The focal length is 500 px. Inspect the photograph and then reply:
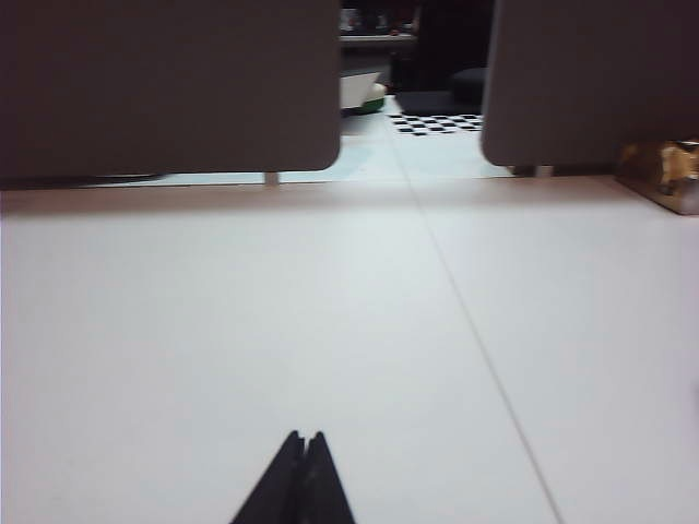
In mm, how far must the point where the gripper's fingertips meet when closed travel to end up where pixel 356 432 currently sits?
225

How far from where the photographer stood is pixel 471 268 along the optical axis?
1.637 ft

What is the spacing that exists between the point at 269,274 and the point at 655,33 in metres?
0.577

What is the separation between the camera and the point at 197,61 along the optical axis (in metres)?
0.624

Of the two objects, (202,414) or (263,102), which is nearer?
(202,414)

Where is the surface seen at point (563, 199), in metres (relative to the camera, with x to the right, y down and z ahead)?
(0.277, -0.082, 0.666)

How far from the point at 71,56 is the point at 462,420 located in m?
0.622

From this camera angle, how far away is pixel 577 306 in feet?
1.427

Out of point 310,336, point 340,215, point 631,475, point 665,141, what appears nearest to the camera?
point 631,475

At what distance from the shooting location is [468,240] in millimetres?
553

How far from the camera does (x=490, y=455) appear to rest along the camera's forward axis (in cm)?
29.5

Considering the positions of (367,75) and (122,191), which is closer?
(122,191)

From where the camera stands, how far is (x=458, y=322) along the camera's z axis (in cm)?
41.4

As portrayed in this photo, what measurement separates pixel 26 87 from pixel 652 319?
0.747 m

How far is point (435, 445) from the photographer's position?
0.300m

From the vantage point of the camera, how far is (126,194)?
2.260 ft

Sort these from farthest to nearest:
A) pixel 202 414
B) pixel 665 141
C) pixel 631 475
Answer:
pixel 665 141, pixel 202 414, pixel 631 475

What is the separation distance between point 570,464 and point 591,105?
1.803 feet

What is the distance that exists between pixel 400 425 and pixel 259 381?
0.105 meters

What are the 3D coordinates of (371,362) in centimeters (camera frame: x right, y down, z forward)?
(1.2, 7.6, 36.8)

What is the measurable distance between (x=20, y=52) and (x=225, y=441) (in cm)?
57.9

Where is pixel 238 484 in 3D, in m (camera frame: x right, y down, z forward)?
(-0.065, 0.124, 0.277)

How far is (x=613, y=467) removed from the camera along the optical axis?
28.6 cm

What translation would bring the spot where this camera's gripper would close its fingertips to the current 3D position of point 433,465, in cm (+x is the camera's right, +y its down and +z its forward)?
(5.4, 8.2, 19.3)

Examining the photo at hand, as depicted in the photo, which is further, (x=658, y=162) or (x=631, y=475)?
(x=658, y=162)

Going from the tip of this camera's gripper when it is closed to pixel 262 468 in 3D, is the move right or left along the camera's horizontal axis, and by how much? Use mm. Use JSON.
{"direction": "left", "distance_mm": 45}

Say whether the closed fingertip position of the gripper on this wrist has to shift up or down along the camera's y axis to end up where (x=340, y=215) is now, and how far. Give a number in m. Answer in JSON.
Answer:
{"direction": "up", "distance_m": 0.093}
